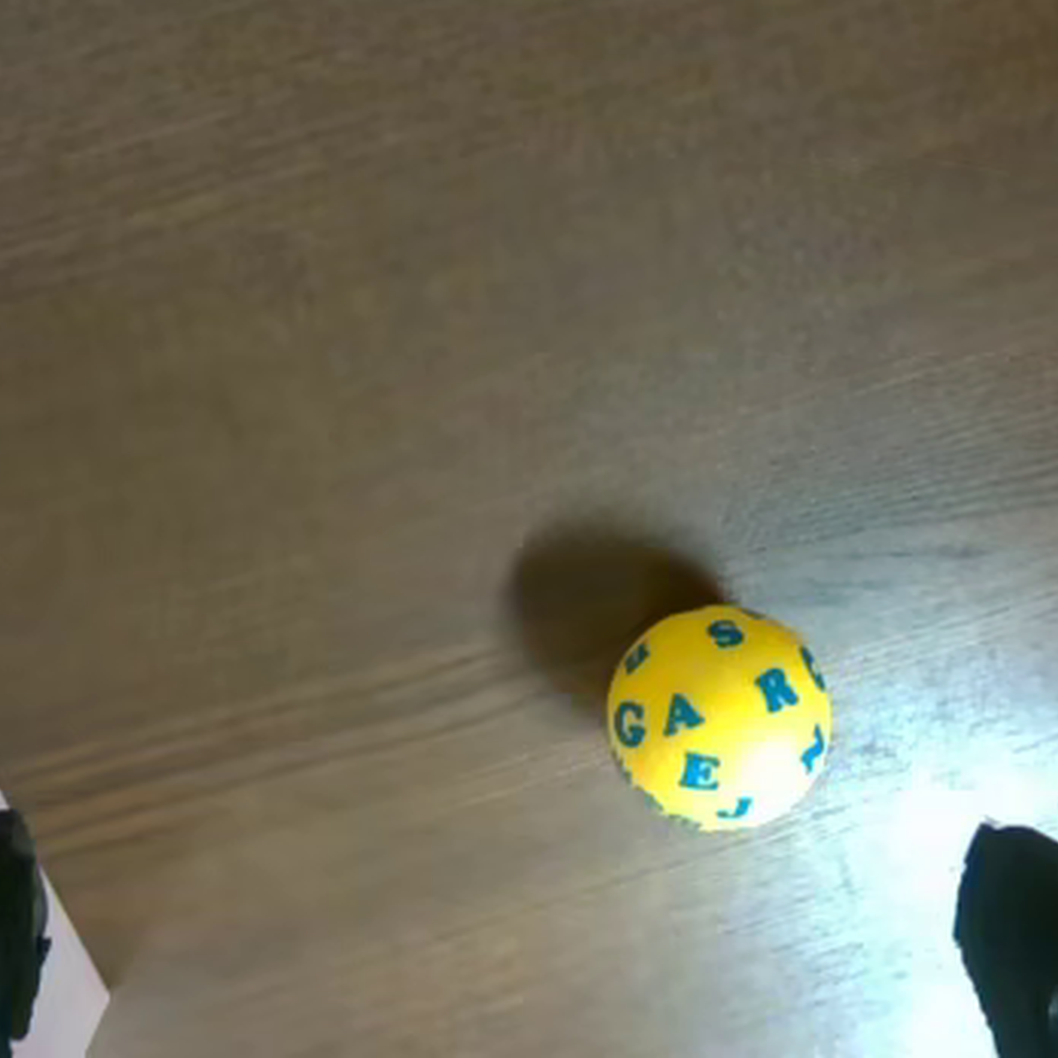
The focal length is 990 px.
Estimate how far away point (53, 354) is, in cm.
29.1
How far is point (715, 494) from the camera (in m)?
0.319
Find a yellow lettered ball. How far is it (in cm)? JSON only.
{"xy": [722, 706], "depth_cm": 26.6}
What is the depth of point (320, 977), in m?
0.331
